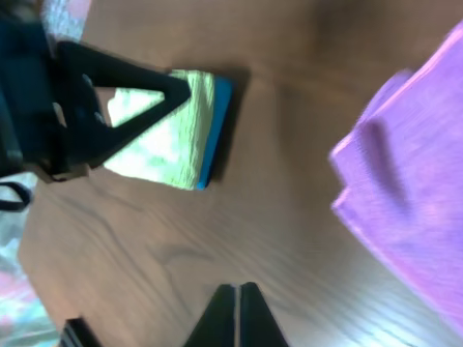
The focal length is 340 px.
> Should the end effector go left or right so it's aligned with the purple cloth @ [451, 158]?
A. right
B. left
A
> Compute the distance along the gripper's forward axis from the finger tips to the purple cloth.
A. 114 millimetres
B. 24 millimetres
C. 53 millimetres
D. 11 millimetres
A
